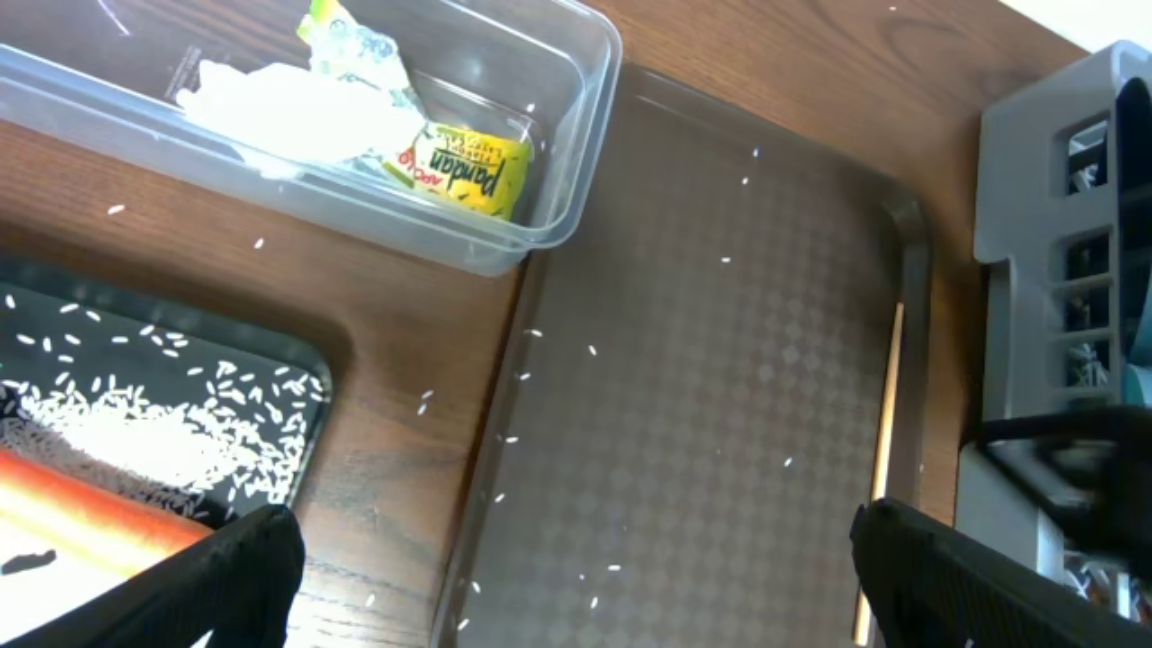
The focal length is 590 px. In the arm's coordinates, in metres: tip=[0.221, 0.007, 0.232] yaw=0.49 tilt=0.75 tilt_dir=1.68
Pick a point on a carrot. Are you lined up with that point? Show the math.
Carrot: at (110, 530)
Going straight down, the gripper lands at: (433, 480)
Offset right in the image: about -0.137 m
Offset up in the image: about -0.020 m
Image right, in the arm's axes = (cos(yaw), sin(yaw)) = (cos(0.49), sin(0.49)) = (0.882, 0.471)
Image up, in the arm's axes = (-sin(yaw), cos(yaw)) = (-0.471, 0.882)
Move = offset right * image right + offset up * image up = -0.137 * (0.882, 0.471) + (-0.020) * (-0.471, 0.882) = (-0.111, -0.082) m
Target = tip + move = (0.221, 0.007) + (-0.111, -0.082) = (0.110, -0.075) m
Distance to move = sqrt((-0.111)^2 + (-0.082)^2) = 0.138 m
Lined up (within 0.02 m)? 0.138 >= 0.02, so no
